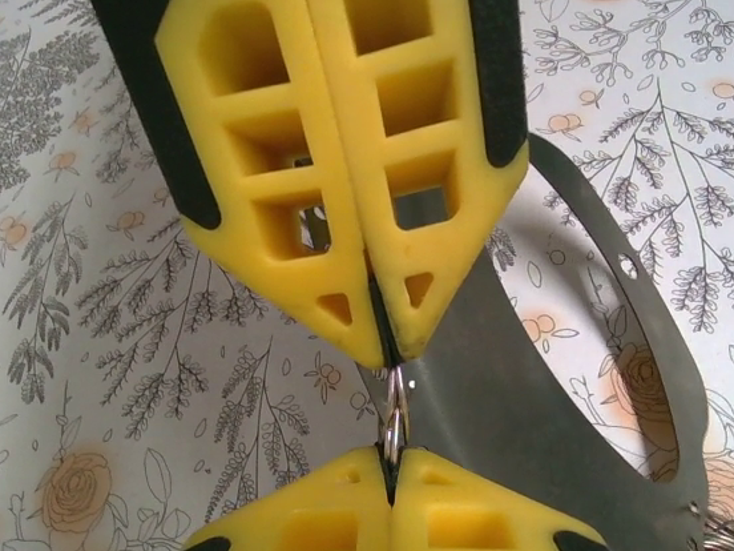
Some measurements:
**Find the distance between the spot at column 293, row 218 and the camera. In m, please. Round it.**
Looks like 0.08 m.

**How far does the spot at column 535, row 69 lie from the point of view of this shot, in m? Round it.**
0.24 m.

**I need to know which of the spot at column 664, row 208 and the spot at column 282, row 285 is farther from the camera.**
The spot at column 664, row 208 is further.

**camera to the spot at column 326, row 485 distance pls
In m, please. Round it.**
Approximately 0.08 m.

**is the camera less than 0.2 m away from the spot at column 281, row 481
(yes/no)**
yes

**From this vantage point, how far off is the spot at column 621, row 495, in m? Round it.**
Maybe 0.14 m.

